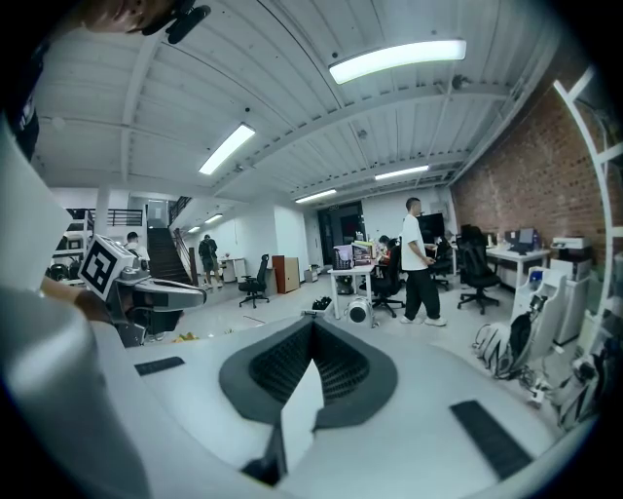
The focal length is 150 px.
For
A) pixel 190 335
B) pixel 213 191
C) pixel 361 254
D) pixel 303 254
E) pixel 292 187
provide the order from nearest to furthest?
pixel 190 335 < pixel 361 254 < pixel 213 191 < pixel 292 187 < pixel 303 254

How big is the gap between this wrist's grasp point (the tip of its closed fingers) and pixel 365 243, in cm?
210.4

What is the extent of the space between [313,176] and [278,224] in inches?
61.49

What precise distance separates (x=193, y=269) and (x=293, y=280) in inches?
140.83

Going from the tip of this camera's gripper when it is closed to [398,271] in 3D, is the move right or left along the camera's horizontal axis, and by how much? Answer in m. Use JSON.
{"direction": "right", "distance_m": 1.233}

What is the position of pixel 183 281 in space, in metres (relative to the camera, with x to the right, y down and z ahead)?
(-4.429, 1.179, 4.001)

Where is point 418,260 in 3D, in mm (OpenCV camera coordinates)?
(1193, 161, 1473)

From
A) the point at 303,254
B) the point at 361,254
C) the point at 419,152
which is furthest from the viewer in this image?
the point at 303,254

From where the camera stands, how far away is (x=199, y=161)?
2.037 m

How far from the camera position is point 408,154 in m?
2.564

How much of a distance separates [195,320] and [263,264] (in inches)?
72.55

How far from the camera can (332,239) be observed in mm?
4981

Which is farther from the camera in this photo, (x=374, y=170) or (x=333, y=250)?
(x=374, y=170)

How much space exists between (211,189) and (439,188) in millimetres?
6401

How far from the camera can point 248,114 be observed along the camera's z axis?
141.5 centimetres

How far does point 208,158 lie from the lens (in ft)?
5.169

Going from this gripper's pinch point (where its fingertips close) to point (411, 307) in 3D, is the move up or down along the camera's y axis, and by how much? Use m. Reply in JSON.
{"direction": "down", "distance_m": 0.714}

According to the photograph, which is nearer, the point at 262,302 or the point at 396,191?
the point at 262,302

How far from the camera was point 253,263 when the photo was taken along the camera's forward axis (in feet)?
13.879

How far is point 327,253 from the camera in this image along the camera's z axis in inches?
198.91

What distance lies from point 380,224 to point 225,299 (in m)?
4.950

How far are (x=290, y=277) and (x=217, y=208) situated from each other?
3.615m

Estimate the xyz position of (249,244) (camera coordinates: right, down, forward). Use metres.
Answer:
(-1.951, -0.076, 4.302)

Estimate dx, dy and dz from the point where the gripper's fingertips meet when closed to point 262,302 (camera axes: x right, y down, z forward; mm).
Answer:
(-1151, 1217, 3019)

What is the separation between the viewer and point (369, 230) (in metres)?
4.562

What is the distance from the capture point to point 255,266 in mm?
4197
